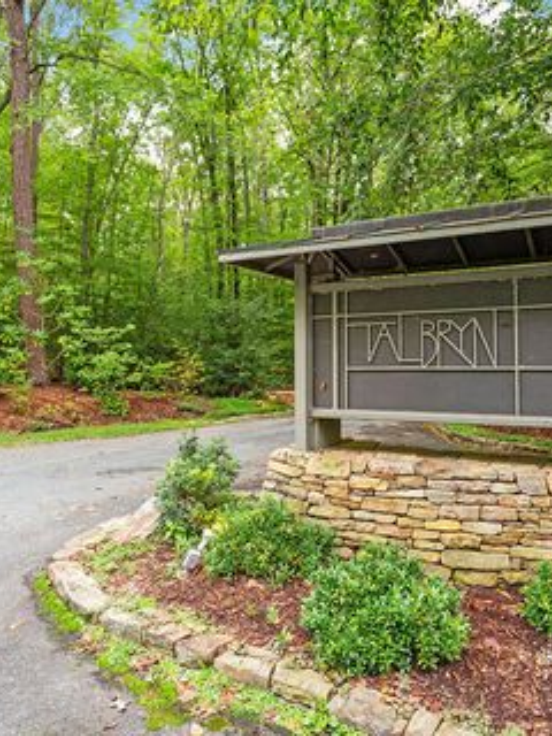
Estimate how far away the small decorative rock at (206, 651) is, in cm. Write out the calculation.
Edges: (174, 651), (232, 639)
Physical span ~ 31.3 cm
Apparent span = sqrt((232 - 174)**2 + (651 - 639)**2) = 59 px
Focal length ~ 480 px
Depth = focal length * physical span / apparent span = 480 * 31.3 / 59 = 254.6 cm
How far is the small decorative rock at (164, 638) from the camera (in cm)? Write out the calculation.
Edges: (143, 633), (192, 633)
Physical span ~ 26.8 cm
Apparent span = 192 - 143 = 49 px
Depth = focal length * physical span / apparent span = 480 * 26.8 / 49 = 262.5 cm
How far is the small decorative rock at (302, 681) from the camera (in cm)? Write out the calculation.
Edges: (271, 676), (334, 691)
Physical span ~ 30.4 cm
Apparent span = sqrt((334 - 271)**2 + (691 - 676)**2) = 65 px
Depth = focal length * physical span / apparent span = 480 * 30.4 / 65 = 224.5 cm
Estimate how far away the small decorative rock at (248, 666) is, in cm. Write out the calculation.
Edges: (215, 658), (273, 672)
Physical span ~ 29.8 cm
Apparent span = sqrt((273 - 215)**2 + (672 - 658)**2) = 60 px
Depth = focal length * physical span / apparent span = 480 * 29.8 / 60 = 238.4 cm
